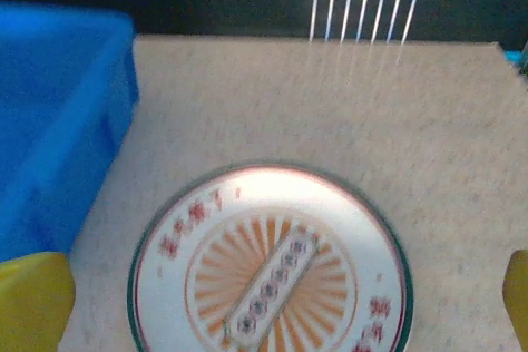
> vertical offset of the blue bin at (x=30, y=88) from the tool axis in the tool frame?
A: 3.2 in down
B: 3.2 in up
A: 3.2 in down
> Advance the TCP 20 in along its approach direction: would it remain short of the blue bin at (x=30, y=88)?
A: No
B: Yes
A: No
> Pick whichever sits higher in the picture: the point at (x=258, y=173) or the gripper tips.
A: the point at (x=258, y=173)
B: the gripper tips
A: the point at (x=258, y=173)
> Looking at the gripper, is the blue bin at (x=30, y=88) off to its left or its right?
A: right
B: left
B: left
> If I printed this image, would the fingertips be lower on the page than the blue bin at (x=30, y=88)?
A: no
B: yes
B: yes
